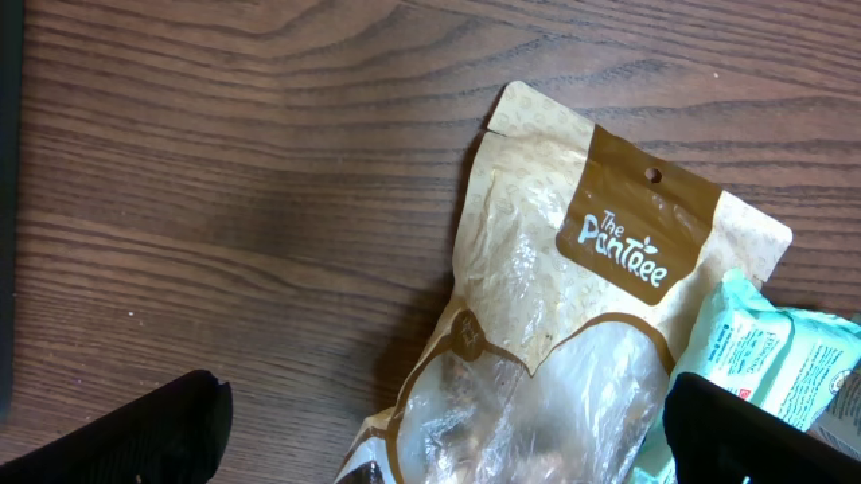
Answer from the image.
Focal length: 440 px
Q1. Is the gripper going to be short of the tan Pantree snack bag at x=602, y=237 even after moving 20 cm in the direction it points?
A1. Nope.

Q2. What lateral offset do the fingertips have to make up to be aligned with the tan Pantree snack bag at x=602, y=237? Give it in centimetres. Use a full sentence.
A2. The horizontal offset in the image from the tool tip to the tan Pantree snack bag at x=602, y=237 is 7.1 cm right.

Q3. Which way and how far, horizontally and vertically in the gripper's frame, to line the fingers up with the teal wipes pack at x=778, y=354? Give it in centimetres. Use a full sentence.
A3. The alignment correction needed for the teal wipes pack at x=778, y=354 in gripper coordinates is 14.6 cm right and 5.0 cm down.

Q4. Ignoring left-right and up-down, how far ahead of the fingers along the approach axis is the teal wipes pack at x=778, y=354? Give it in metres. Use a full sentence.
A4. The teal wipes pack at x=778, y=354 lies ahead of the gripper tips, along the gripper axis, by 0.073 m.

